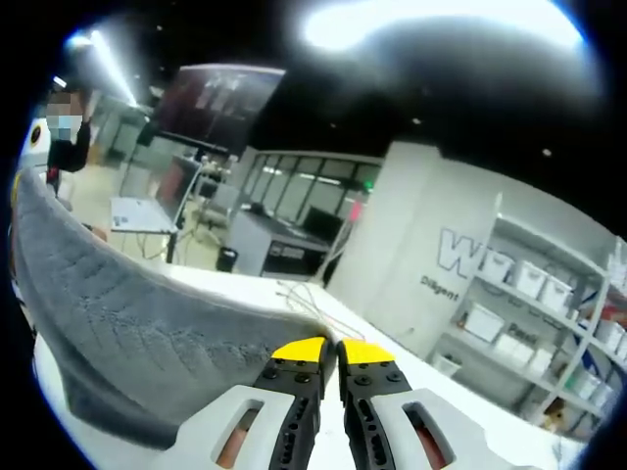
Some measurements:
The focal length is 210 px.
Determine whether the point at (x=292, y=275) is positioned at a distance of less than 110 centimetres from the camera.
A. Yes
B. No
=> B
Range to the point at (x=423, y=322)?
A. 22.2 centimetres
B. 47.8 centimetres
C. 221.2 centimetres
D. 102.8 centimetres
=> C
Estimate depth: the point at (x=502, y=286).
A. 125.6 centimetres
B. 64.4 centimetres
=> A
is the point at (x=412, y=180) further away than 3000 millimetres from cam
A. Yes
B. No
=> B
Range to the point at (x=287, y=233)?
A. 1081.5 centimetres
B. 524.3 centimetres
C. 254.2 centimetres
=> C
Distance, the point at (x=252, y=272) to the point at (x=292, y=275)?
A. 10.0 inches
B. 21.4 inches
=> B
